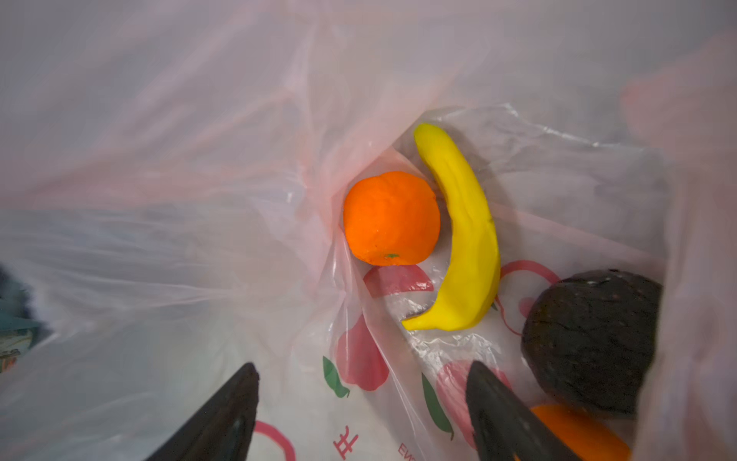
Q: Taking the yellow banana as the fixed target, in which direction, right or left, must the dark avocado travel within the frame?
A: Left.
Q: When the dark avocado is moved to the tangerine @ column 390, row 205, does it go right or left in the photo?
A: Left.
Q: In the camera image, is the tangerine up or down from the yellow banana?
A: Up.
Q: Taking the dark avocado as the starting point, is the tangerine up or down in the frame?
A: Up.
